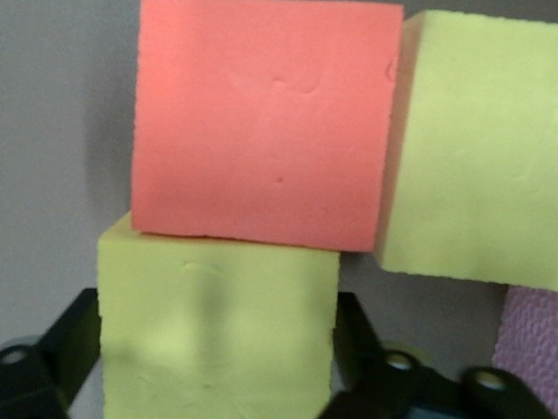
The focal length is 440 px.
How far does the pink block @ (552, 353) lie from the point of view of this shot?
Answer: about 5.5 inches
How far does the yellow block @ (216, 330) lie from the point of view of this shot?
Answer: about 4.6 inches
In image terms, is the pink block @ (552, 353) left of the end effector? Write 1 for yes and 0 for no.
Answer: 0
